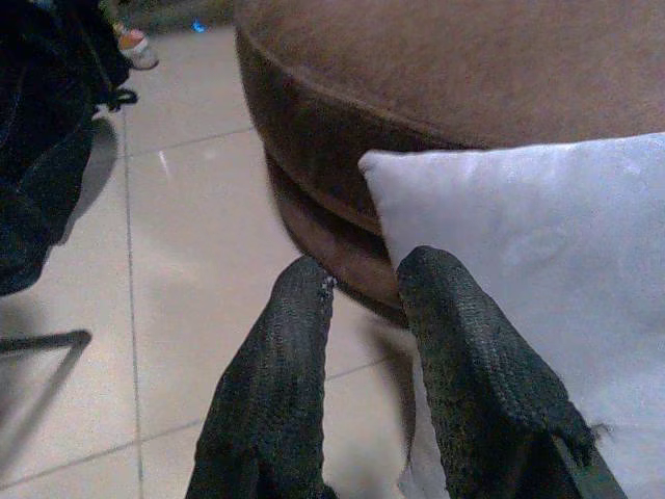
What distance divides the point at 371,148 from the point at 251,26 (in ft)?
0.610

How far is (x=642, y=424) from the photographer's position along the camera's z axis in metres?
0.244

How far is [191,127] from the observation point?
2.853 ft

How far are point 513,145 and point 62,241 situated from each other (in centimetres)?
71.5

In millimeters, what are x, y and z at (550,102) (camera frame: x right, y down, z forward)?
(145, -100, 284)

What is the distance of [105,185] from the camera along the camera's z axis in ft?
2.556

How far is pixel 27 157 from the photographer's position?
2.080 ft

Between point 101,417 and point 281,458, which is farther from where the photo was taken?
point 101,417

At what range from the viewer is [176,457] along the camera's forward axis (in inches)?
20.14

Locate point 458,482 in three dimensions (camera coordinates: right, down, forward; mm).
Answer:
(20, 39, 70)

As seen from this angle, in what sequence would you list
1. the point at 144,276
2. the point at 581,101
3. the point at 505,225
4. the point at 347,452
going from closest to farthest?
the point at 505,225, the point at 581,101, the point at 347,452, the point at 144,276

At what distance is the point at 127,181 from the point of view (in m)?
0.784

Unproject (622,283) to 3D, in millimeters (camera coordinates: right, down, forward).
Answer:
(153, 18, 224)

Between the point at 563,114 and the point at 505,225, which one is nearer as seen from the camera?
the point at 505,225

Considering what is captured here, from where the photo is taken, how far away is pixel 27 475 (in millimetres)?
504

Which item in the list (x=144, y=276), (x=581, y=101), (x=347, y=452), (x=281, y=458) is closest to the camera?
(x=281, y=458)

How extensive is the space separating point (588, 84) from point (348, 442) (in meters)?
0.441

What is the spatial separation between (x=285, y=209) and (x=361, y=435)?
33.2cm

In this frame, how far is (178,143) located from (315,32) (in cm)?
56.9

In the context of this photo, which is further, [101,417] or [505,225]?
[101,417]

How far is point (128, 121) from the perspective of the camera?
889 mm

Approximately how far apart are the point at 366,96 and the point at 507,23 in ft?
0.381

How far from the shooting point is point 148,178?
78.8 centimetres
